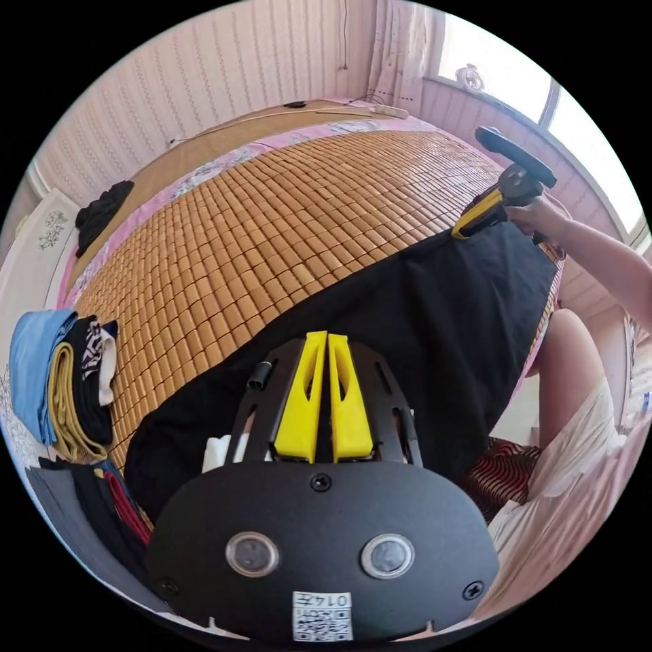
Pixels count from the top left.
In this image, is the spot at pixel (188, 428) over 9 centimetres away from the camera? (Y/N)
Y.

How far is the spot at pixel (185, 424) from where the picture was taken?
About 17.8 centimetres.

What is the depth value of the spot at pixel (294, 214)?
About 33.0 centimetres.

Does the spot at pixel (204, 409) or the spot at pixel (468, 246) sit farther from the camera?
The spot at pixel (468, 246).

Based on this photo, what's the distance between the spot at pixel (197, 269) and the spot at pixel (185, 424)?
About 25.8 centimetres.

